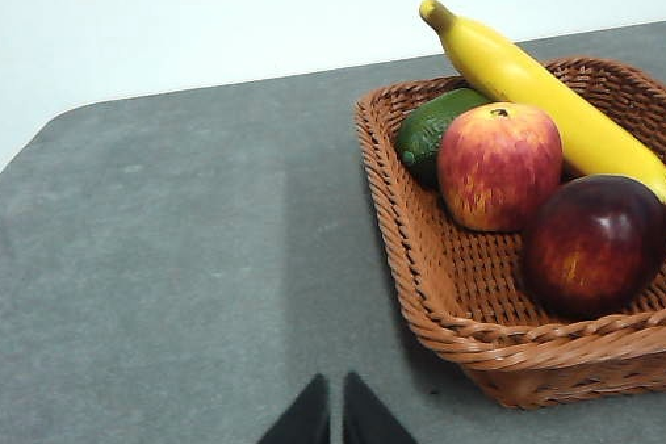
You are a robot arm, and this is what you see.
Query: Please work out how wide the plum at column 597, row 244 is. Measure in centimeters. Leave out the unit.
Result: 6.9
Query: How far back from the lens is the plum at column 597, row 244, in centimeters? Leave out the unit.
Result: 25.3
